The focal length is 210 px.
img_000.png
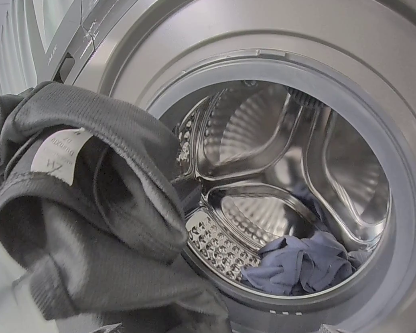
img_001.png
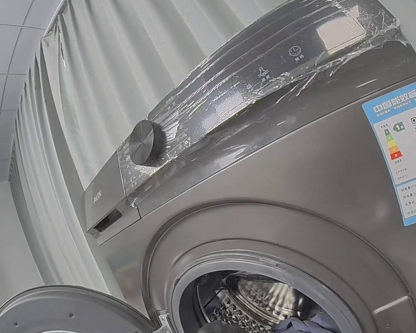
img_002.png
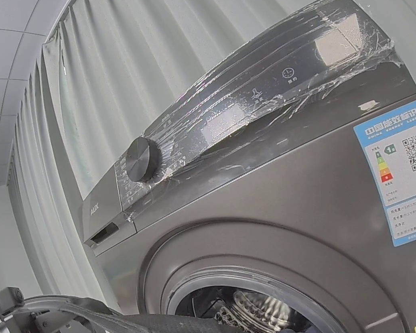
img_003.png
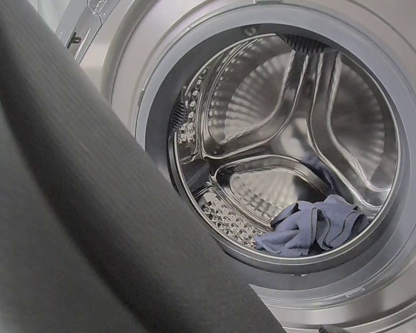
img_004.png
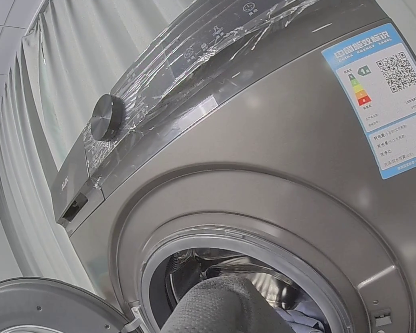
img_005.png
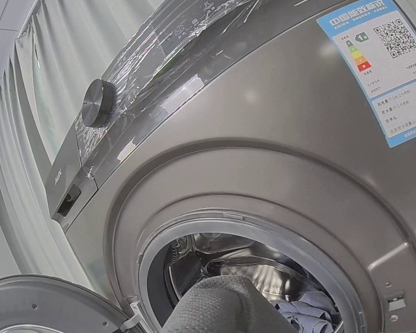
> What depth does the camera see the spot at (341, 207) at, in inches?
5.8
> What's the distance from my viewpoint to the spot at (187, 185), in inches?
8.6
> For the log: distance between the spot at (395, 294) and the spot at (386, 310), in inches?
0.8
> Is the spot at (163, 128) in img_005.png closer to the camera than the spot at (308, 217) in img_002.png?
no
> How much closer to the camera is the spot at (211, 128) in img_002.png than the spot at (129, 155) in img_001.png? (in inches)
3.6
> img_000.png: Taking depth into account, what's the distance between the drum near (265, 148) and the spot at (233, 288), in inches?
11.4
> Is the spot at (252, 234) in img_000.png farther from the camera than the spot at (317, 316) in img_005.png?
yes
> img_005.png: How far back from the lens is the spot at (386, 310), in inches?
4.9
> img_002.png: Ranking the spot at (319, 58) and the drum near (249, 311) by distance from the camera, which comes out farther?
drum near (249, 311)
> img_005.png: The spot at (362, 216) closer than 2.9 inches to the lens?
no
